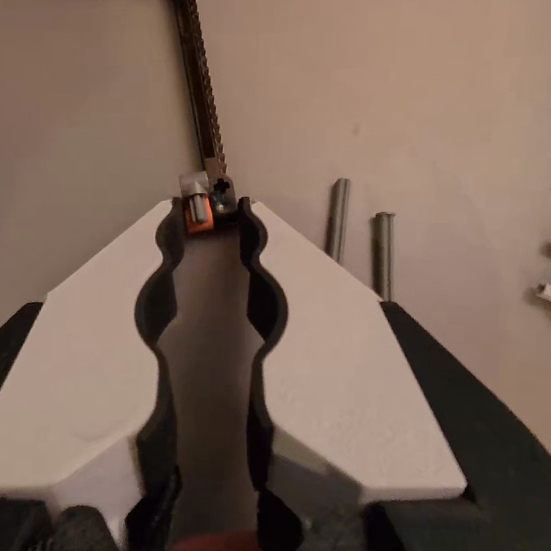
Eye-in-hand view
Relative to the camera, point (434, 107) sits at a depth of 169 mm.
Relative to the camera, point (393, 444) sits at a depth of 73 mm.
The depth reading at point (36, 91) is 150 mm.
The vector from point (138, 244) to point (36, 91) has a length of 84 mm.
